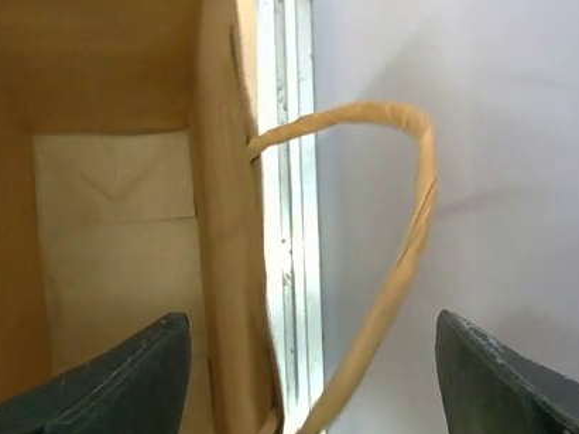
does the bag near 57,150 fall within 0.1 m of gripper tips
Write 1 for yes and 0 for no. 0
